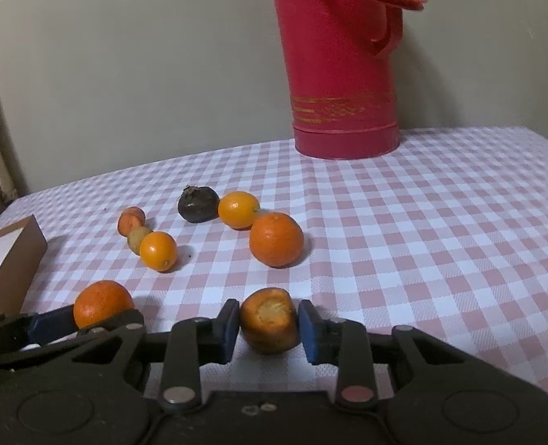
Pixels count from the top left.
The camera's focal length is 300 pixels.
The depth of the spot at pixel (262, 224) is 20.6 centimetres.
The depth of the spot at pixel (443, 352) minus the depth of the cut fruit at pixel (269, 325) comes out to -6.9 centimetres.
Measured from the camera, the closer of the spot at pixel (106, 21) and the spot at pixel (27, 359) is the spot at pixel (27, 359).
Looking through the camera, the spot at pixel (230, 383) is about 13.8 centimetres away.
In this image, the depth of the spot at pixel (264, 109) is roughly 48.3 centimetres.
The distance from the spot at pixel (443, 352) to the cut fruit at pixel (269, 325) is 8.7 centimetres.
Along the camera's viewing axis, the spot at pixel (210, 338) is 9.8 centimetres out.
